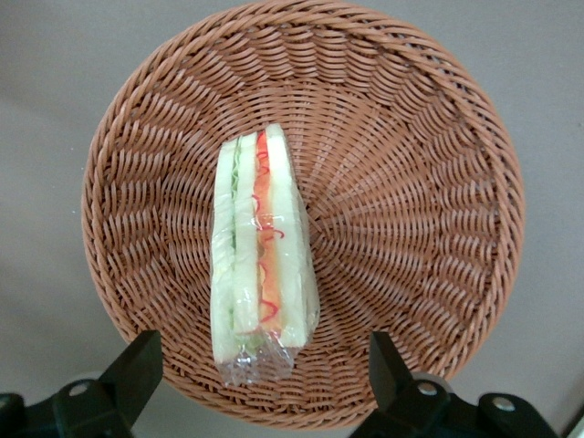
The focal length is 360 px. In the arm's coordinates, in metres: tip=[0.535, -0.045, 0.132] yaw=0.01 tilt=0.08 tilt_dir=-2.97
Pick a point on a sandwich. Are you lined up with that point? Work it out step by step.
Sandwich: pixel (260, 275)
Spot straight below the gripper: (270, 329)
Gap right in the picture ~ -0.007 m
Gap up in the picture ~ 0.022 m
Picture right, in the arm's axes = (cos(yaw), sin(yaw)) = (cos(0.01), sin(0.01)) = (1.000, 0.010)
Picture up, in the arm's axes = (-sin(yaw), cos(yaw)) = (-0.010, 1.000)
Move = gap right * picture right + gap up * picture up = -0.007 * (1.000, 0.010) + 0.022 * (-0.010, 1.000) = (-0.007, 0.022) m
Goal = tip + move = (0.535, -0.045) + (-0.007, 0.022) = (0.528, -0.023) m
Distance to move = sqrt((-0.007)**2 + 0.022**2) = 0.023 m
Lined up (within 0.02 m)? 0.023 >= 0.02, so no
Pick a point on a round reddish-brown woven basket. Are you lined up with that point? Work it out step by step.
Round reddish-brown woven basket: pixel (430, 137)
Spot straight below the gripper: (270, 329)
Gap right in the picture ~ 0.101 m
Gap up in the picture ~ 0.095 m
Picture right, in the arm's axes = (cos(yaw), sin(yaw)) = (cos(0.01), sin(0.01)) = (1.000, 0.010)
Picture up, in the arm's axes = (-sin(yaw), cos(yaw)) = (-0.010, 1.000)
Move = gap right * picture right + gap up * picture up = 0.101 * (1.000, 0.010) + 0.095 * (-0.010, 1.000) = (0.100, 0.096) m
Goal = tip + move = (0.535, -0.045) + (0.100, 0.096) = (0.635, 0.051) m
Distance to move = sqrt(0.100**2 + 0.096**2) = 0.139 m
Lined up (within 0.02 m)? 0.139 >= 0.02, so no
